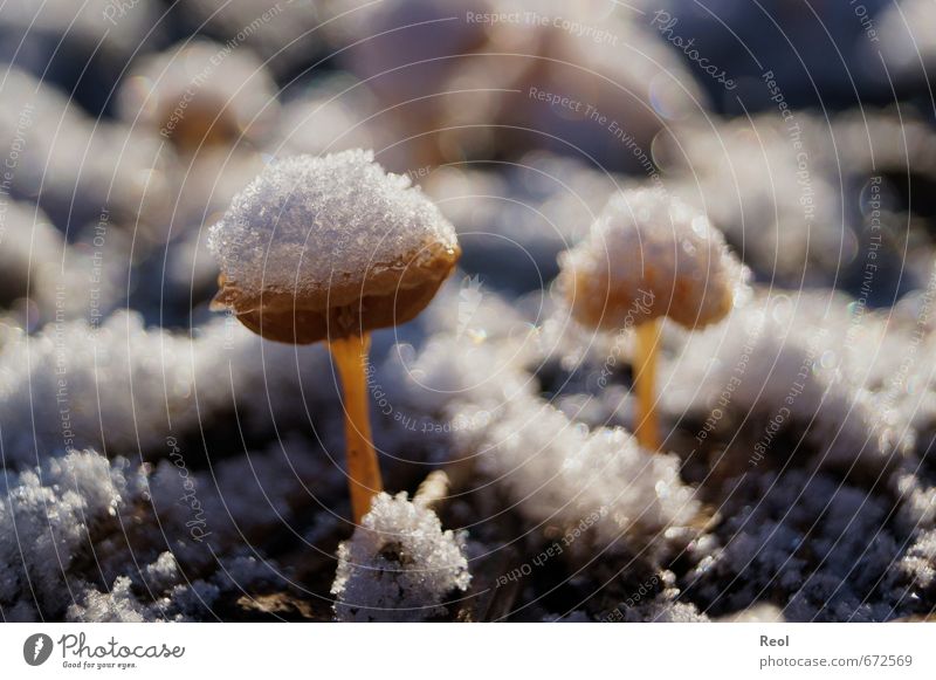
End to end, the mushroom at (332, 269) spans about 3.9 centimeters.
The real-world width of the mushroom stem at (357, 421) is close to 0.3 centimeters.
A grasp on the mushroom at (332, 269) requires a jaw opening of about 2.6 centimeters.
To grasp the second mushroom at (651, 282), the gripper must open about 2.1 centimeters.
